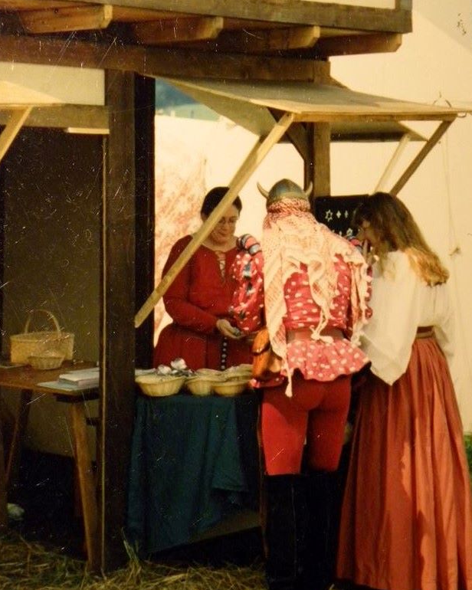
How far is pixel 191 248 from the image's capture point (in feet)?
19.4

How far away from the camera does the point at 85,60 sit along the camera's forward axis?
587cm

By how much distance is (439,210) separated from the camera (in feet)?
33.0

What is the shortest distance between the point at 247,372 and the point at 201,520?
828mm

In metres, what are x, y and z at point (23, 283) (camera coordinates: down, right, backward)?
(-0.08, -1.44, -7.98)

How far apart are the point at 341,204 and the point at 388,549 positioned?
6.83ft

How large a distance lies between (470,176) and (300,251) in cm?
519

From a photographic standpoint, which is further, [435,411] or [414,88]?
[414,88]

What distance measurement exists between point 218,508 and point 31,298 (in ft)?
8.26

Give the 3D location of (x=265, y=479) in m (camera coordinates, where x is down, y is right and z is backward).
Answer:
(0.85, 0.14, -5.46)

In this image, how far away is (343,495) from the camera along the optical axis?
6.03 meters

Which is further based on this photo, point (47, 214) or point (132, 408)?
point (47, 214)

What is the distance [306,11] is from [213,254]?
1543 millimetres

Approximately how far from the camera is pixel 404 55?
1002 centimetres

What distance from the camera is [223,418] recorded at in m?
6.08

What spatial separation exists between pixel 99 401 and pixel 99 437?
0.19m

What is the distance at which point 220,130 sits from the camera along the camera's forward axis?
35.6 feet

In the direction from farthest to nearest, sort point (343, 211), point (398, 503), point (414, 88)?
1. point (414, 88)
2. point (343, 211)
3. point (398, 503)

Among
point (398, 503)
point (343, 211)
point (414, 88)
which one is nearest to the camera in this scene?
point (398, 503)

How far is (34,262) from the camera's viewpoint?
7.90m

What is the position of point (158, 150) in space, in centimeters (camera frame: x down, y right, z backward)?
(-132, -71, -1083)

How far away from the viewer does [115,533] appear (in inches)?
241
